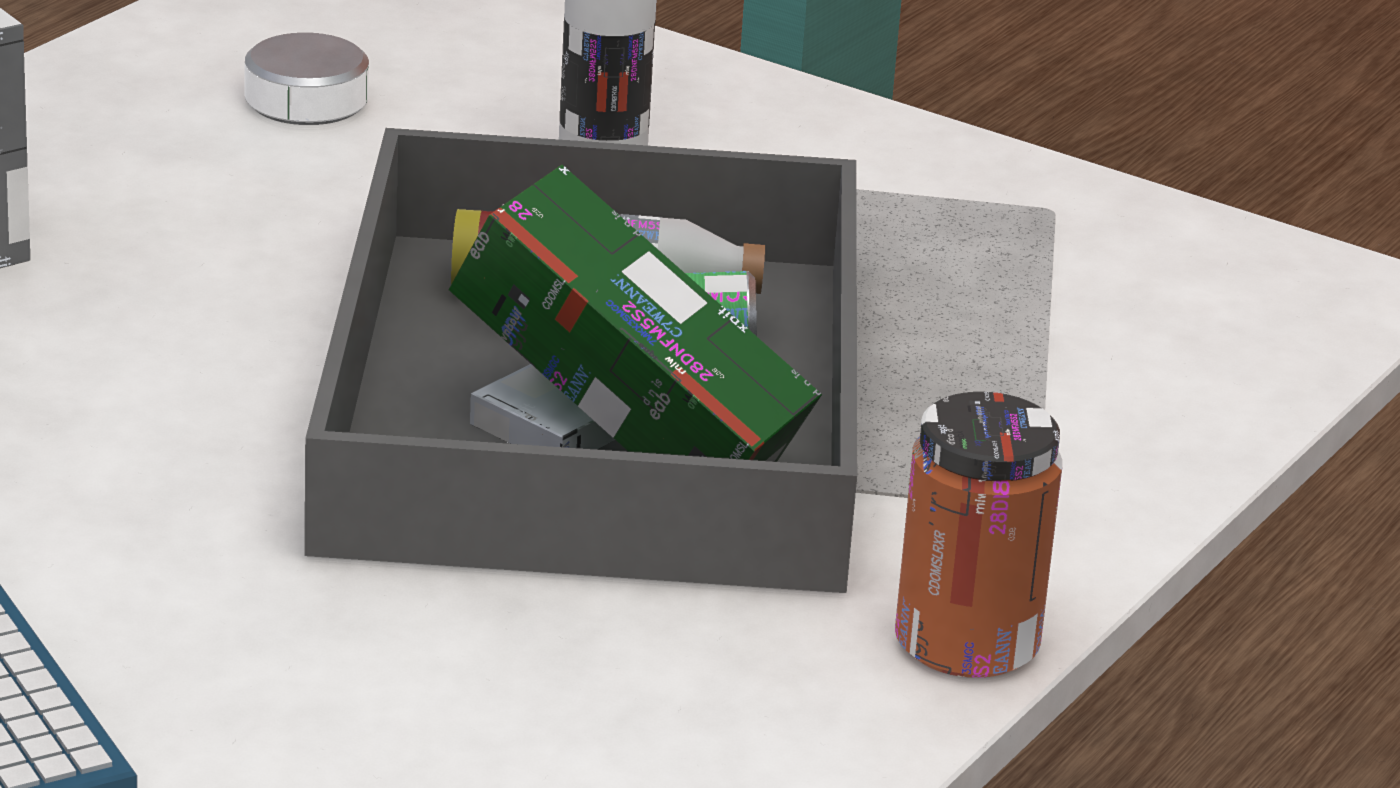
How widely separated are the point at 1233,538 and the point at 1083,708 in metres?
1.051

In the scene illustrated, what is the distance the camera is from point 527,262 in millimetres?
2108

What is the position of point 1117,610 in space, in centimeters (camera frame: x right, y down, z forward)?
(23.1, 12.0, 207.5)

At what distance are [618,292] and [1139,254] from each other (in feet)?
1.599

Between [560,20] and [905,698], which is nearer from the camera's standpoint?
[905,698]

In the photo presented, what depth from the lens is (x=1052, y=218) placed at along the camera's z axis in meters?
2.497

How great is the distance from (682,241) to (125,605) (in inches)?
17.28

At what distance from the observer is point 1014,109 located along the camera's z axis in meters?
4.295

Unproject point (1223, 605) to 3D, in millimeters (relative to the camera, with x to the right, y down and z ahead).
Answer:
(471, 190, 3378)

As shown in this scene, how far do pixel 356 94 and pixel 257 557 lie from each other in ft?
1.895

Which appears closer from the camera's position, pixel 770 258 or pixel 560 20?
pixel 770 258

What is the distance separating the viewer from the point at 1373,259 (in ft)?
8.124

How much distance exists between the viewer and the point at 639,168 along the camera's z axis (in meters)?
2.381

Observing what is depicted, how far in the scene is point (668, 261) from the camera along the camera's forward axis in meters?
2.141

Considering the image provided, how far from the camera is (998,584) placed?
197.2 cm

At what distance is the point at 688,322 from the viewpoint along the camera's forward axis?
211.7cm

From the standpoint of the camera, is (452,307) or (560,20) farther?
(560,20)
